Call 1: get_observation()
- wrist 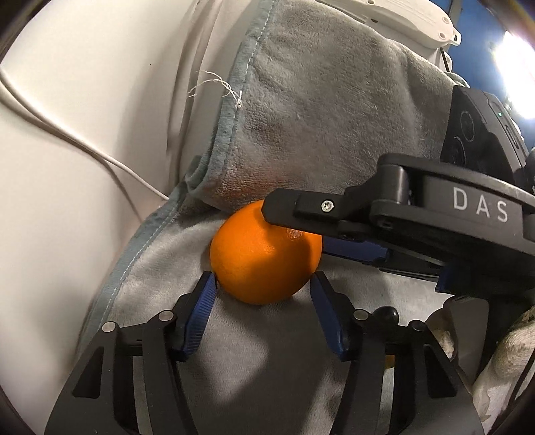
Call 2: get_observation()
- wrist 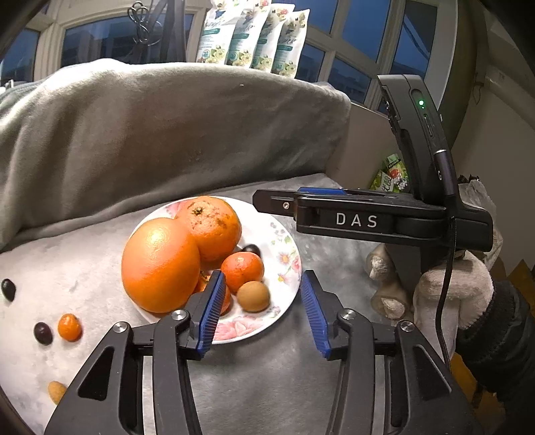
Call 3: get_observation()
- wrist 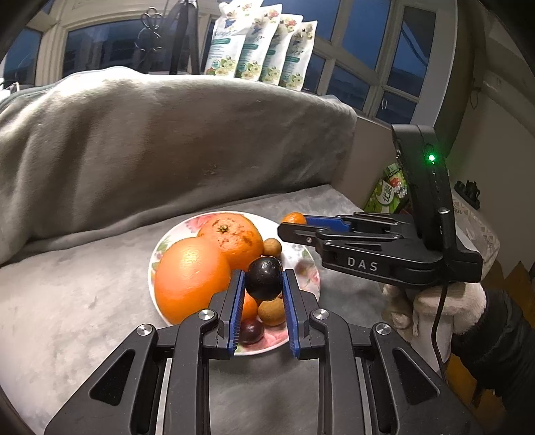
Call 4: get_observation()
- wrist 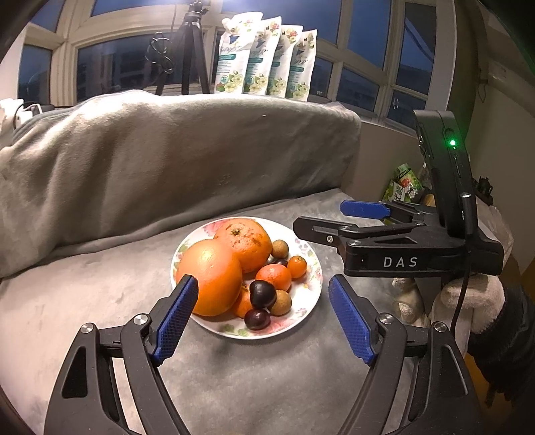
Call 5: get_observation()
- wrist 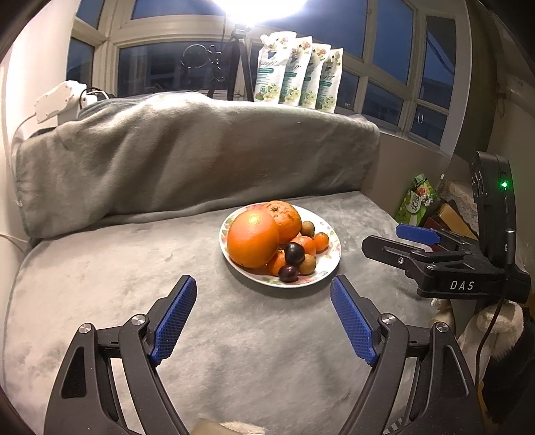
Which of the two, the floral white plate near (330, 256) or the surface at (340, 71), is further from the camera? surface at (340, 71)
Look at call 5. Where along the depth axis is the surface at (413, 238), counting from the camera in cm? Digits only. 19.6
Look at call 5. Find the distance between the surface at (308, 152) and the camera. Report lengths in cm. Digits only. 40.4
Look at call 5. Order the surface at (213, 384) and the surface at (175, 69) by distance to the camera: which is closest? surface at (213, 384)
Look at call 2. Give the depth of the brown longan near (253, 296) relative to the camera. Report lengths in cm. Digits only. 15.5
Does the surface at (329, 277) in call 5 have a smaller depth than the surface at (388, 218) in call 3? no
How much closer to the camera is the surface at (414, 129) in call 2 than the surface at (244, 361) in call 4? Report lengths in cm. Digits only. 8.9
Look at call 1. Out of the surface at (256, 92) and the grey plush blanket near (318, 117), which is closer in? surface at (256, 92)
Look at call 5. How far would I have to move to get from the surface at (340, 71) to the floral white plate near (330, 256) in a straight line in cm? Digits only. 53.7
